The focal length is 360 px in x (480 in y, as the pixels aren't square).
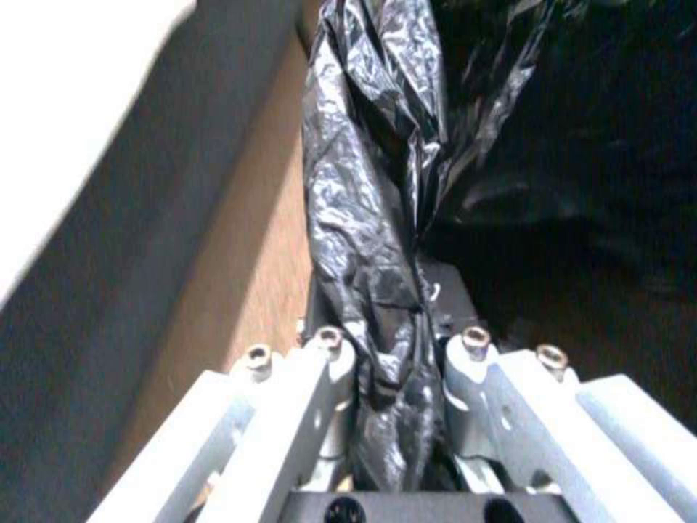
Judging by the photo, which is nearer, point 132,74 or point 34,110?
point 34,110

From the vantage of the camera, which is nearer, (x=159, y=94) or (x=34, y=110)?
(x=34, y=110)

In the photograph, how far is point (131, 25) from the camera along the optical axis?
0.244 m

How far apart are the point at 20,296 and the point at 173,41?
17.0 centimetres

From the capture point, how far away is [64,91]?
0.208 m

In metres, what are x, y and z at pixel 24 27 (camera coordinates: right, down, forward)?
(-0.177, -0.096, 0.194)

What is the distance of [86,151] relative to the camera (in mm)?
218

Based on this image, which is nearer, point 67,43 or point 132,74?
point 67,43

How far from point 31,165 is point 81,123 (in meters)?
0.034

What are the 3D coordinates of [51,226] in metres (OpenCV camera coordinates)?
(-0.169, -0.014, 0.201)

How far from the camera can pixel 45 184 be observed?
0.655 ft

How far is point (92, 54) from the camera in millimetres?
222

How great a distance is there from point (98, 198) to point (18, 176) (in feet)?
0.160

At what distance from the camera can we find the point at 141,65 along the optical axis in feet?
0.821

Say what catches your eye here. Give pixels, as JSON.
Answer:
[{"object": "black bag", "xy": [377, 240]}]

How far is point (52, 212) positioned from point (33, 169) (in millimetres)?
19

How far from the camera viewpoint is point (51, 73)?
0.202m

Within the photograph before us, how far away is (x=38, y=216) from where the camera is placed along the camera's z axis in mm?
196
